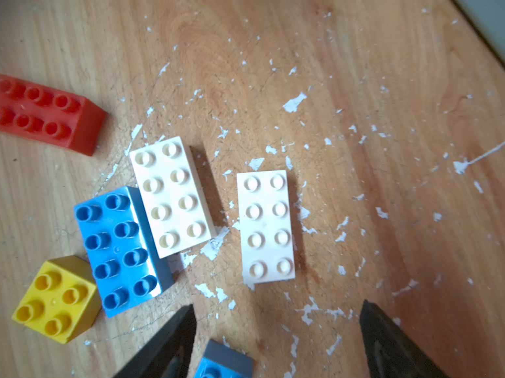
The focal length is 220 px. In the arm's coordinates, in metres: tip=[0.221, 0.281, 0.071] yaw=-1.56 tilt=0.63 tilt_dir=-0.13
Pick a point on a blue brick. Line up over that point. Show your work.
Blue brick: pixel (133, 275)
Spot straight below the gripper: (271, 283)
Offset right in the picture ≈ -0.084 m
Offset up in the picture ≈ 0.009 m
Picture right, in the arm's axes = (cos(yaw), sin(yaw)) = (cos(-1.56), sin(-1.56)) = (0.011, -1.000)
Picture up, in the arm's axes = (-sin(yaw), cos(yaw)) = (1.000, 0.011)
Move = offset right * picture right + offset up * picture up = -0.084 * (0.011, -1.000) + 0.009 * (1.000, 0.011) = (0.008, 0.084) m
New position = tip + move = (0.221, 0.281) + (0.008, 0.084) = (0.229, 0.365) m
Distance to move = sqrt(0.008^2 + 0.084^2) = 0.084 m
Already lined up (within 0.02 m)? 0.084 >= 0.02, so no
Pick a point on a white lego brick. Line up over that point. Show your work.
White lego brick: pixel (170, 187)
Spot straight below the gripper: (271, 283)
Offset right in the picture ≈ -0.066 m
Offset up in the picture ≈ 0.060 m
Picture right, in the arm's axes = (cos(yaw), sin(yaw)) = (cos(-1.56), sin(-1.56)) = (0.011, -1.000)
Picture up, in the arm's axes = (-sin(yaw), cos(yaw)) = (1.000, 0.011)
Move = offset right * picture right + offset up * picture up = -0.066 * (0.011, -1.000) + 0.060 * (1.000, 0.011) = (0.059, 0.067) m
New position = tip + move = (0.221, 0.281) + (0.059, 0.067) = (0.280, 0.348) m
Distance to move = sqrt(0.059^2 + 0.067^2) = 0.089 m
Already lined up (within 0.02 m)? 0.089 >= 0.02, so no
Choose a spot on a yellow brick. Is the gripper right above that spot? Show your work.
Yellow brick: pixel (59, 307)
Spot straight below the gripper: (271, 283)
Offset right in the picture ≈ -0.120 m
Offset up in the picture ≈ -0.006 m
Picture right, in the arm's axes = (cos(yaw), sin(yaw)) = (cos(-1.56), sin(-1.56)) = (0.011, -1.000)
Picture up, in the arm's axes = (-sin(yaw), cos(yaw)) = (1.000, 0.011)
Move = offset right * picture right + offset up * picture up = -0.120 * (0.011, -1.000) + (-0.006) * (1.000, 0.011) = (-0.007, 0.120) m
New position = tip + move = (0.221, 0.281) + (-0.007, 0.120) = (0.214, 0.401) m
Distance to move = sqrt((-0.007)^2 + 0.120^2) = 0.120 m
Lined up (within 0.02 m)? 0.120 >= 0.02, so no
